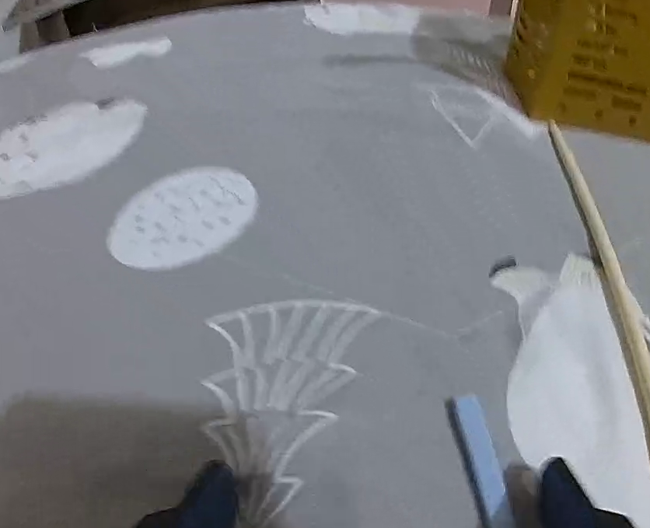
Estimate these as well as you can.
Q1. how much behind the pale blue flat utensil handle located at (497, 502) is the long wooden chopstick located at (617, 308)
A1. 1.7 in.

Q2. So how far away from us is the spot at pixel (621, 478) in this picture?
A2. 4.2 in.

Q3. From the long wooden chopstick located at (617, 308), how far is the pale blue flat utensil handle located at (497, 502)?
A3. 3.5 in.

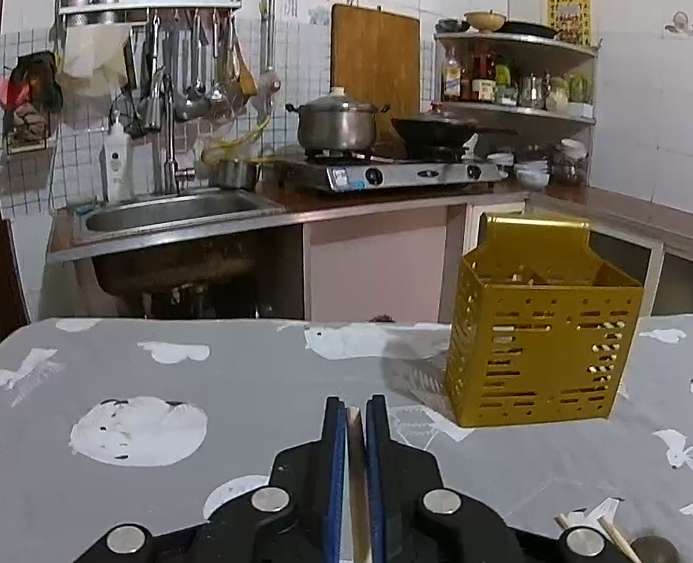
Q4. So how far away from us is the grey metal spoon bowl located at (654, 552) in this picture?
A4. 8.6 in.

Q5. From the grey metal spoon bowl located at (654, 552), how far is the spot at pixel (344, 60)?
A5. 69.9 in.

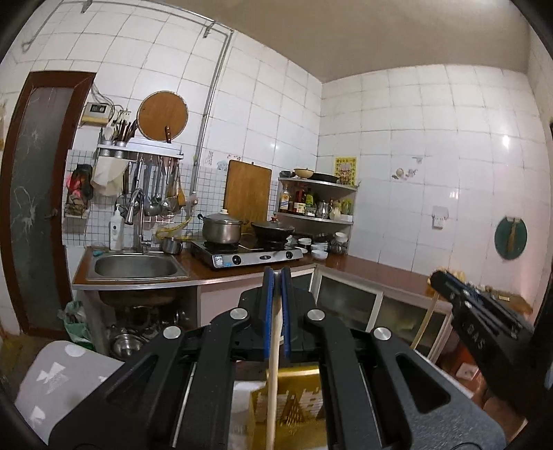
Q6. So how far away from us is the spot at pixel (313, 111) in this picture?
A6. 86.4 in.

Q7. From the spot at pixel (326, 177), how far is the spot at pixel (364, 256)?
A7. 32.1 in.

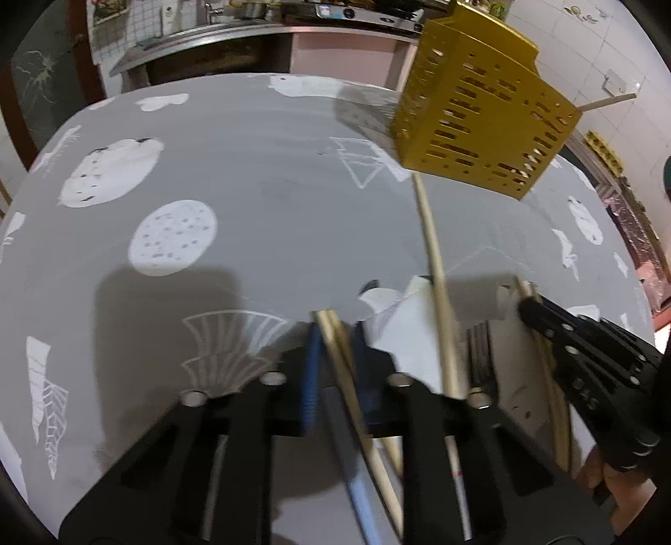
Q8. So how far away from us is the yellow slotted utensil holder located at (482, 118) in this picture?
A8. 6.1 in.

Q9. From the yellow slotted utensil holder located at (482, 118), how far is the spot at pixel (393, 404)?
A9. 8.1 in.

